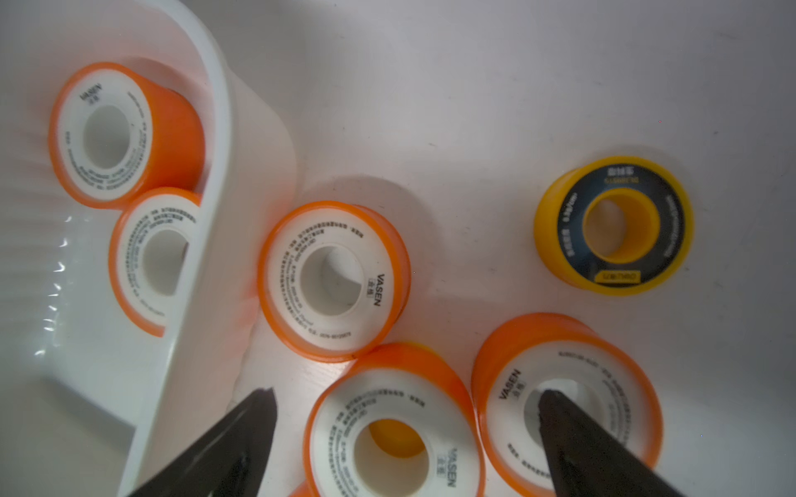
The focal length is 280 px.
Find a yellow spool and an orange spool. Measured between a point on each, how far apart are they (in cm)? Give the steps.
Yellow spool: pixel (623, 268), depth ≈ 11.8 cm
Orange spool: pixel (125, 140), depth ≈ 14.9 cm
Offset across the image ≈ 24.9 cm
Depth offset = 14.9 - 11.8 = 3.1 cm
Total distance = √(offset across the image² + depth offset²) = √(24.9² + 3.1²) = 25.1 cm
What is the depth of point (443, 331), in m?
0.147
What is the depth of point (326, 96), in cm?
15.2
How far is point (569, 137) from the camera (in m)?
0.134
